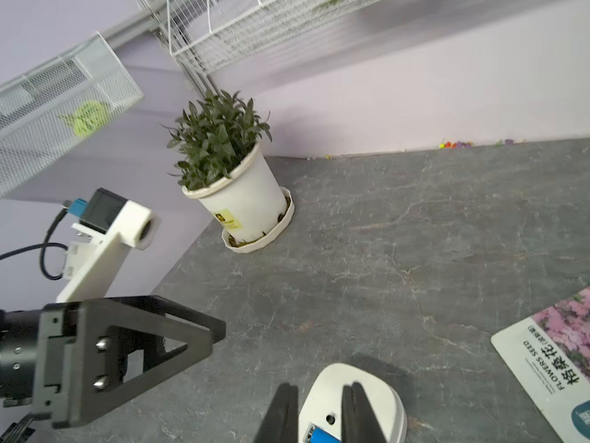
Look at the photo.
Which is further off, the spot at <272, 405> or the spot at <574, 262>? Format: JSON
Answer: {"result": "spot at <574, 262>"}
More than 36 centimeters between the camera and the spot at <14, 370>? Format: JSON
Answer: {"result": false}
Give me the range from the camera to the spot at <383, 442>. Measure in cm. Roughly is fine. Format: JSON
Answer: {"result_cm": 6}
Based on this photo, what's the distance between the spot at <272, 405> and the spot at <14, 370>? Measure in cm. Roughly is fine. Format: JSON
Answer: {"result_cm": 20}
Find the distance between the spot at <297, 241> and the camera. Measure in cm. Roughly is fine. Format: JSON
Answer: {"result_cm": 54}
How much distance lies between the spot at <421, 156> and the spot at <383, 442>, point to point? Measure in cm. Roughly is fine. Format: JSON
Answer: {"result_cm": 54}
